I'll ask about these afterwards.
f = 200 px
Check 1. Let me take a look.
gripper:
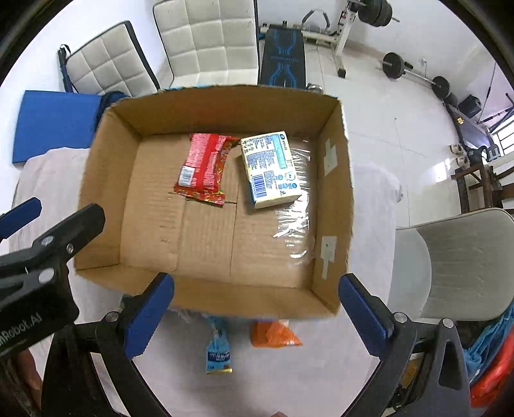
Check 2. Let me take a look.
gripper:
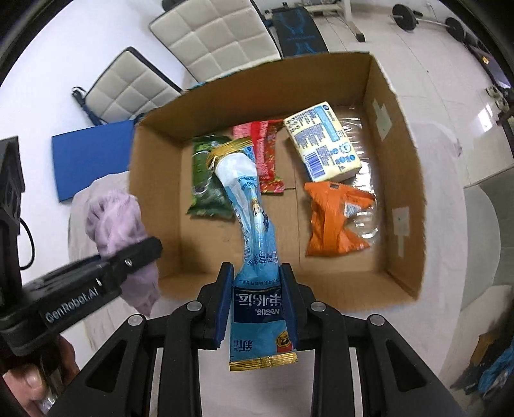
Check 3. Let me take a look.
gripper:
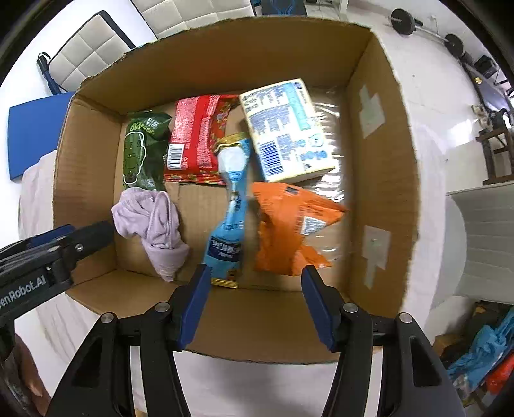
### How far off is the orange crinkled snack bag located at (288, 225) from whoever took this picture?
approximately 14 cm

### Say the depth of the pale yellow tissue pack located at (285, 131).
approximately 15 cm

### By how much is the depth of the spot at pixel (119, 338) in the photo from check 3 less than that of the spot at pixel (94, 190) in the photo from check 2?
40 cm

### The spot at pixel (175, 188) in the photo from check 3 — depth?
approximately 22 cm

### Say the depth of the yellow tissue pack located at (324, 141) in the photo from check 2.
approximately 20 cm

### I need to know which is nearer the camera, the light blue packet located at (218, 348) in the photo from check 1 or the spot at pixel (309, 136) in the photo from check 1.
the light blue packet located at (218, 348) in the photo from check 1

